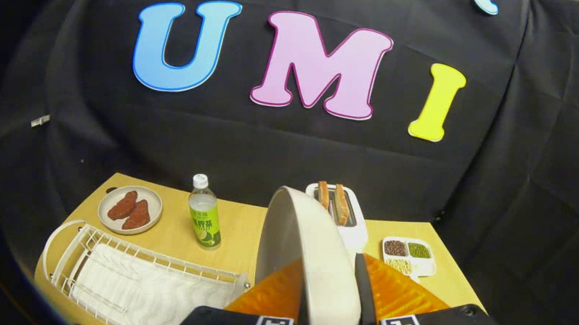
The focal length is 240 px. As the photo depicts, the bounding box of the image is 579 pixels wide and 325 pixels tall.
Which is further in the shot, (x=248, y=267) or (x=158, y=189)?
(x=158, y=189)

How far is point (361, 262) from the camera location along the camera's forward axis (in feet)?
0.40

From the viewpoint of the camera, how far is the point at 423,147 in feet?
2.32

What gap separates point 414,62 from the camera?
22.39 inches

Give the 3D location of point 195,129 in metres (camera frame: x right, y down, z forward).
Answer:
(-0.269, -0.103, 0.633)

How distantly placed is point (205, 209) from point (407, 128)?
24.42 inches

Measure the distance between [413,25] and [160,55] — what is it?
728mm

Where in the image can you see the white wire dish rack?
(123, 277)

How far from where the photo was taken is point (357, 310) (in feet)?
0.26

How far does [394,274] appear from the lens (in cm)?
10.4

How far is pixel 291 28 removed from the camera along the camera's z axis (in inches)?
20.36

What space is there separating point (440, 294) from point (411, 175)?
489mm

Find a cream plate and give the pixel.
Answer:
(312, 259)

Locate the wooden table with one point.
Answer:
(236, 223)

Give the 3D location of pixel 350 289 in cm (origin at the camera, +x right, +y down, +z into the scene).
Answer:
(2.4, 6.6, 9.0)

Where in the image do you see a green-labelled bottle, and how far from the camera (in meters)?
(204, 219), 0.436 meters

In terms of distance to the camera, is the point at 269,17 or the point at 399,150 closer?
the point at 269,17

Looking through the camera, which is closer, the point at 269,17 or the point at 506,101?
the point at 269,17

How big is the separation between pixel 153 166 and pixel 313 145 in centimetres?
52.1

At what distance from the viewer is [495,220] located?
642 mm

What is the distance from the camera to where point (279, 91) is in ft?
1.96
